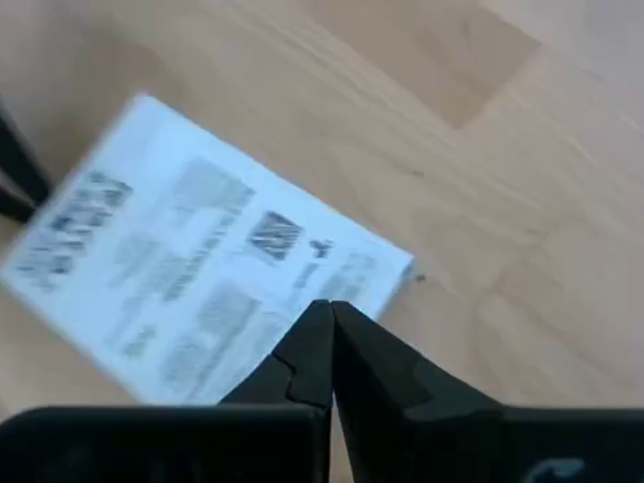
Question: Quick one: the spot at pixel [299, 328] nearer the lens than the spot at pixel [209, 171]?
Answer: Yes.

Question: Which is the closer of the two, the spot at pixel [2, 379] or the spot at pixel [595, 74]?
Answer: The spot at pixel [2, 379].

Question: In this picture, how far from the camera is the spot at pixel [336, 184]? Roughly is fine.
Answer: Roughly 16 cm.

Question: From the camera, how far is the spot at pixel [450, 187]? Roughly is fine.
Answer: Roughly 16 cm.

